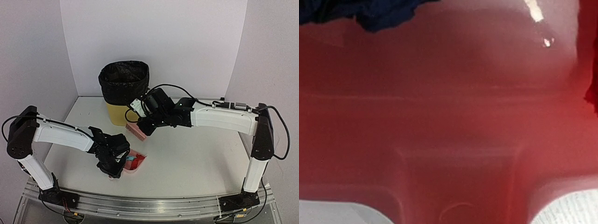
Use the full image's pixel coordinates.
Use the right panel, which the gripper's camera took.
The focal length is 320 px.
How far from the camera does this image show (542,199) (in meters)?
0.06

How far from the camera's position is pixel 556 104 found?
8.2 centimetres

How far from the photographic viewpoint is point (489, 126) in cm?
7.9

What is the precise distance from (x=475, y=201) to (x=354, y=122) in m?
0.04

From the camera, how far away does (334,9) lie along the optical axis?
5.8 centimetres

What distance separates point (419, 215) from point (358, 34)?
0.05 metres

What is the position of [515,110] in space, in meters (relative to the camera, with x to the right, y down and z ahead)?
(0.018, 0.000, 0.084)

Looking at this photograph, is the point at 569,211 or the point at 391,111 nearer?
the point at 391,111

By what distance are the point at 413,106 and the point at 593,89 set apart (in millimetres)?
48

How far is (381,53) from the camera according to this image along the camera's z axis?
0.264ft

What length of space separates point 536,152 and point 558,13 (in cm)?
3.6

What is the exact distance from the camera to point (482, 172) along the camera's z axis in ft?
0.22

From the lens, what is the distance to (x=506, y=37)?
79 millimetres

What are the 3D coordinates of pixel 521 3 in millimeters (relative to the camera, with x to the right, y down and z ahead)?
(19, -27, 75)

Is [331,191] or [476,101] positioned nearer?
[331,191]

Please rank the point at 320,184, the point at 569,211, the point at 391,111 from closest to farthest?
the point at 320,184
the point at 391,111
the point at 569,211

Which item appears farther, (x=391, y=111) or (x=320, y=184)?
(x=391, y=111)

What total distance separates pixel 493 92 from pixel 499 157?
0.075 feet

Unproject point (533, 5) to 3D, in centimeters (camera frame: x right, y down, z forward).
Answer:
(2.2, -2.7, 7.5)

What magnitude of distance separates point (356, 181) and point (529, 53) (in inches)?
2.11

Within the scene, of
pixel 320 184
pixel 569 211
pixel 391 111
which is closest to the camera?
pixel 320 184

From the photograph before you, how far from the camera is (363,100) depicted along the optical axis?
86mm

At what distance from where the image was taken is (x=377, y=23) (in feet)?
0.21
